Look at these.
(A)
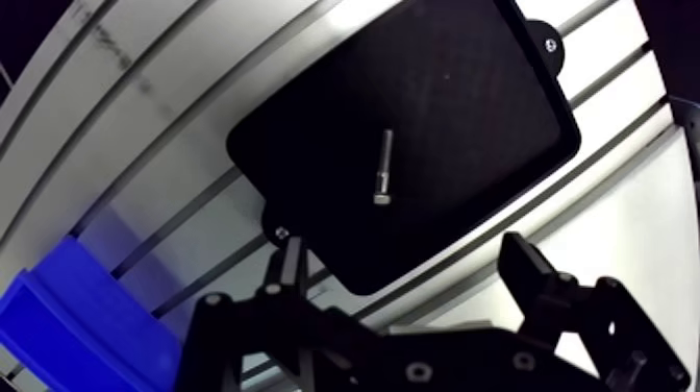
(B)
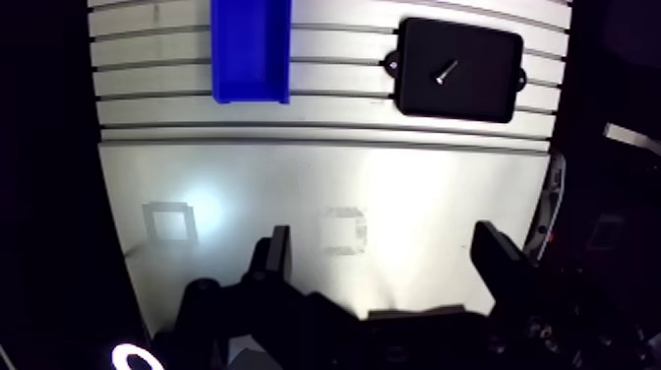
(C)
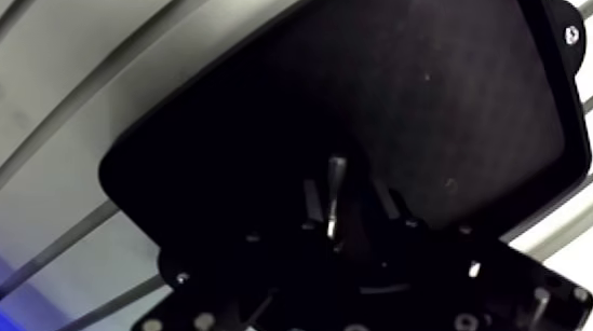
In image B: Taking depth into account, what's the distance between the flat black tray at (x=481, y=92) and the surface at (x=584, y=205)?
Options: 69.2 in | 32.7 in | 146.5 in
69.2 in
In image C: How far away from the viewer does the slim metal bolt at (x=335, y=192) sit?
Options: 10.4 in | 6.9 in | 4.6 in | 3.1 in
6.9 in
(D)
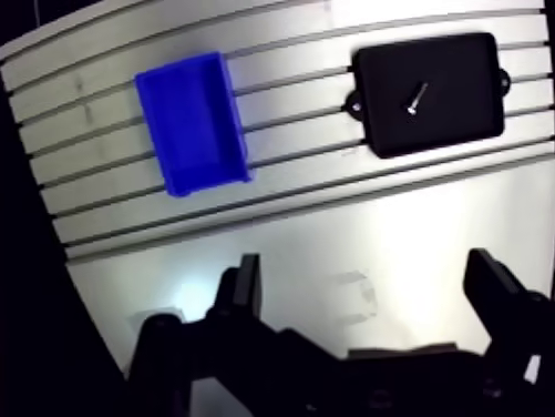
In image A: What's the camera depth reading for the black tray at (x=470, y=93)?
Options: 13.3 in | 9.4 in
9.4 in
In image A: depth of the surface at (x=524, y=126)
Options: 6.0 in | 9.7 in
9.7 in
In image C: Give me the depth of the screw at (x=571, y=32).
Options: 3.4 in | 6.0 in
6.0 in
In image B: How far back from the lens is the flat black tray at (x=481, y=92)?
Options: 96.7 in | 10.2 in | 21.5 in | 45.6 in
21.5 in
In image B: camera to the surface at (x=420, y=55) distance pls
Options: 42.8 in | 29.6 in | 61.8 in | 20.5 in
20.5 in
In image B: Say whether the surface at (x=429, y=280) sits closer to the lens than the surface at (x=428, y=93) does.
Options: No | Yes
No
